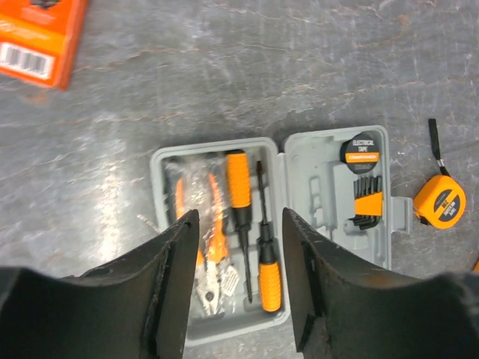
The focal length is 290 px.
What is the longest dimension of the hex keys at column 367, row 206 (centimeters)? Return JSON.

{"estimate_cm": 6.0}

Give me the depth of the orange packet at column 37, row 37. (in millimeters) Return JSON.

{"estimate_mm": 229}

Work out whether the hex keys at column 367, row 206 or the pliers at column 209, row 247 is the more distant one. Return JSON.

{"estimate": "hex keys"}

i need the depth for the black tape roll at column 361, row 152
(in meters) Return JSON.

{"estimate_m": 0.318}

